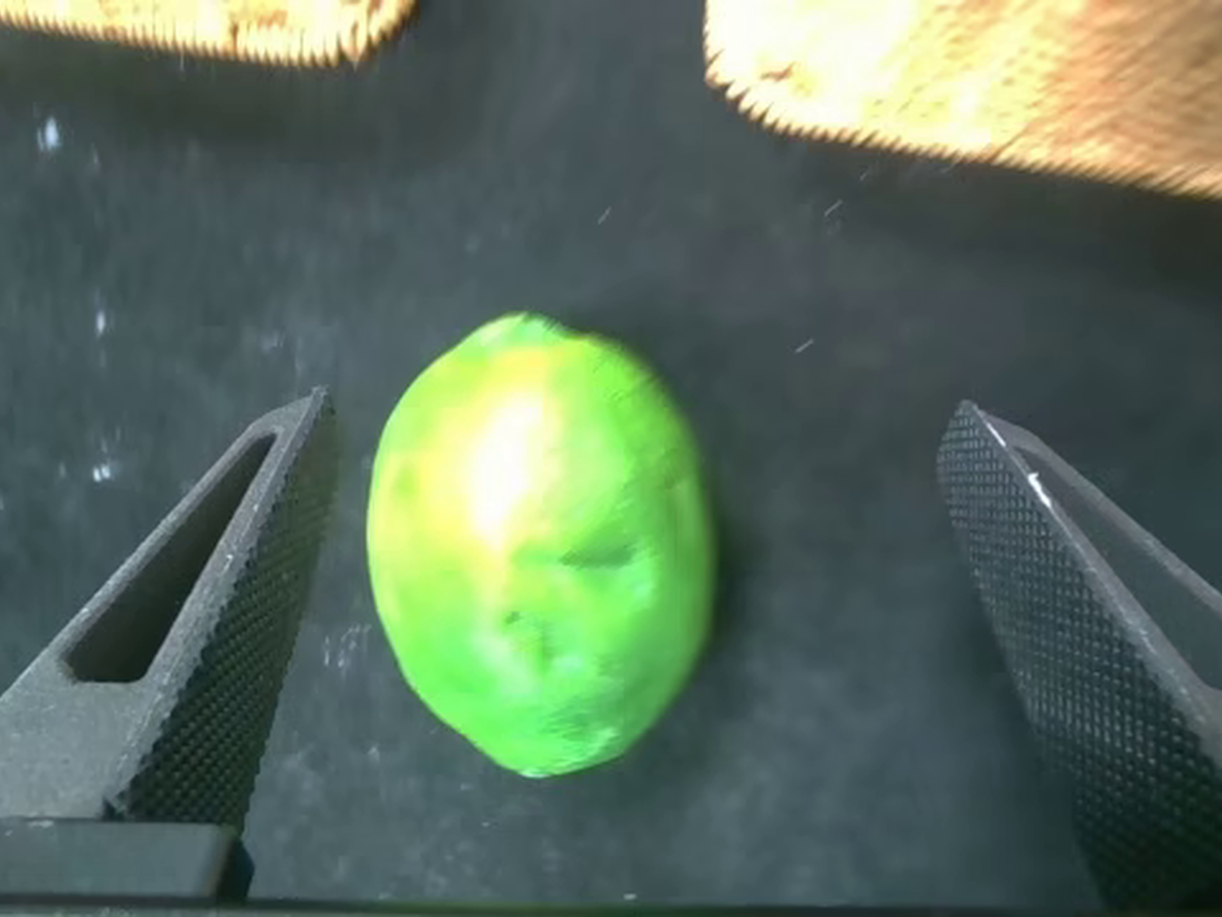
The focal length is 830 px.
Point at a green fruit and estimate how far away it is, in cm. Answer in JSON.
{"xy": [540, 531], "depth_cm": 13.1}
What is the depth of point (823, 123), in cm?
18.8
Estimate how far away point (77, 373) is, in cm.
20.8
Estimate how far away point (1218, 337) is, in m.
0.178
